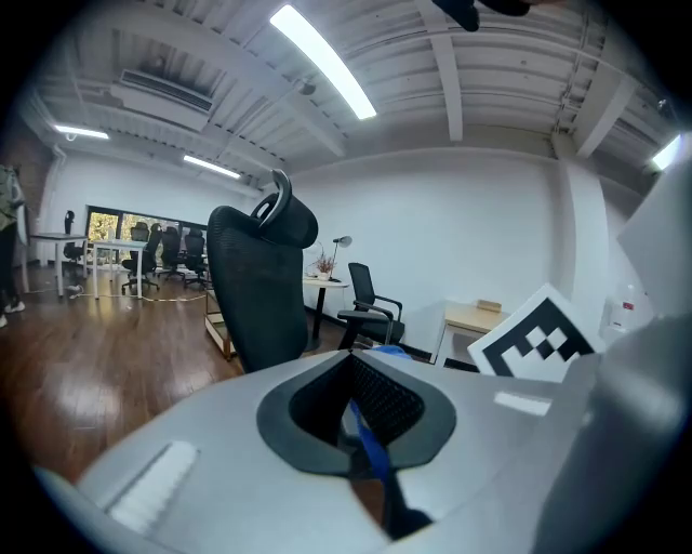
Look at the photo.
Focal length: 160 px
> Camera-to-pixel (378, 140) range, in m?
It's roughly 2.04 meters from the lens.
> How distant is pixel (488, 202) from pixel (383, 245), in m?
approx 1.37 meters
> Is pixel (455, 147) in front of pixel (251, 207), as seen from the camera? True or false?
True.
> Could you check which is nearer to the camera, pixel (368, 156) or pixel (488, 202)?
It looks like pixel (488, 202) is nearer.
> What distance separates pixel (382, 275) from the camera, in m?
Close to 2.10 meters.
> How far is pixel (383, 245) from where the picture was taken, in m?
I'd say 2.10 meters.
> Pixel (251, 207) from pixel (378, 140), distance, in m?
About 3.83 meters.
